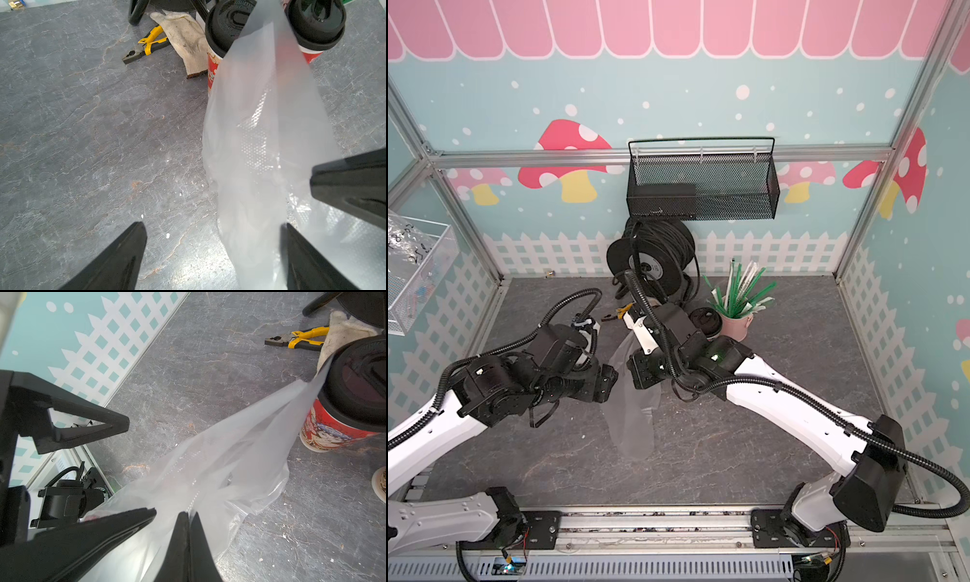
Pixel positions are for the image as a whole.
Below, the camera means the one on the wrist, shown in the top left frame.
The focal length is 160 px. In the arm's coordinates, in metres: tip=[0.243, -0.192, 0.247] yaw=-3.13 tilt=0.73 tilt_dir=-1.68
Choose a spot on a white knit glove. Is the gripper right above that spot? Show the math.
White knit glove: at (185, 37)
Going straight down, the gripper lands at: (197, 200)
Offset right in the image: about -0.036 m
Offset up in the image: about 0.340 m
Image right, in the arm's axes = (cos(yaw), sin(yaw)) = (cos(-3.13), sin(-3.13)) = (-1.000, -0.012)
Image up, in the arm's axes = (-sin(yaw), cos(yaw)) = (0.012, -1.000)
Move = offset right * image right + offset up * image up = -0.036 * (-1.000, -0.012) + 0.340 * (0.012, -1.000) = (0.040, -0.340) m
Goal = tip + move = (0.243, -0.192) + (0.040, -0.340) = (0.283, -0.532) m
Distance to move = sqrt(0.040^2 + (-0.340)^2) = 0.342 m
Lined up (within 0.02 m)? 0.342 >= 0.02, so no
